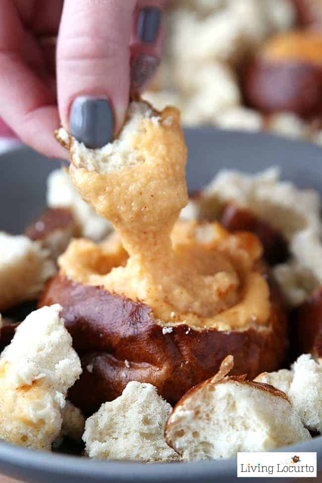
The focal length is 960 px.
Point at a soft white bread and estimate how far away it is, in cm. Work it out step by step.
Position in the image: (232, 418)
Opposite edges: (166, 423), (297, 414)
Apparent span = sqrt((297 - 166)^2 + (423 - 414)^2) = 131 px
Real span ≈ 3.8 cm
Distance from the camera = focal length * real span / apparent span = 960 * 3.8 / 131 = 27.8 cm
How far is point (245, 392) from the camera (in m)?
0.281
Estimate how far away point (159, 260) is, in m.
0.322
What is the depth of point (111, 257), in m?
0.349
